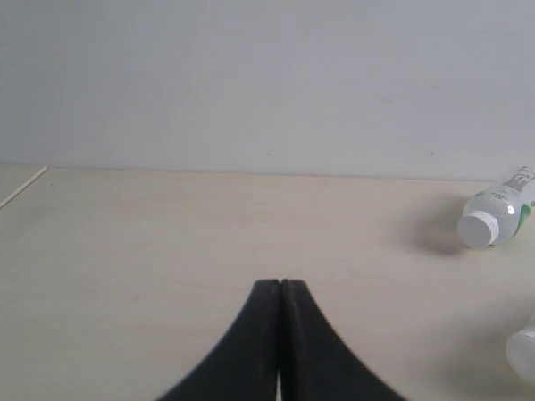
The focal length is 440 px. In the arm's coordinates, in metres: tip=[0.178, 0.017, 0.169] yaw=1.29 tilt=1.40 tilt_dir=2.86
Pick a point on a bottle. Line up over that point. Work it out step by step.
Bottle: pixel (494, 214)
Going straight down, the gripper lands: below the image
Offset right in the image ≈ 0.242 m
Offset up in the image ≈ 0.331 m
Image right, in the arm's axes = (cos(yaw), sin(yaw)) = (cos(1.29), sin(1.29)) = (0.277, 0.961)
Image up, in the arm's axes = (-sin(yaw), cos(yaw)) = (-0.961, 0.277)
Move = offset right × image right + offset up × image up = 0.242 × (0.277, 0.961) + 0.331 × (-0.961, 0.277) = (-0.251, 0.324) m
New position = tip + move = (0.178, 0.017) + (-0.251, 0.324) = (-0.073, 0.341) m
Length of the move = √((-0.251)² + 0.324²) = 0.410 m
Lined up to begin with (within 0.02 m)? 0.410 ≥ 0.02, so no
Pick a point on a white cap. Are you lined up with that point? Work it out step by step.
White cap: pixel (479, 229)
Going straight down, the gripper lands: below the image
Offset right in the image ≈ 0.221 m
Offset up in the image ≈ 0.316 m
Image right, in the arm's axes = (cos(yaw), sin(yaw)) = (cos(1.29), sin(1.29)) = (0.277, 0.961)
Image up, in the arm's axes = (-sin(yaw), cos(yaw)) = (-0.961, 0.277)
Move = offset right × image right + offset up × image up = 0.221 × (0.277, 0.961) + 0.316 × (-0.961, 0.277) = (-0.242, 0.300) m
New position = tip + move = (0.178, 0.017) + (-0.242, 0.300) = (-0.064, 0.317) m
Length of the move = √((-0.242)² + 0.300²) = 0.385 m
Lined up (within 0.02 m)? 0.385 ≥ 0.02, so no
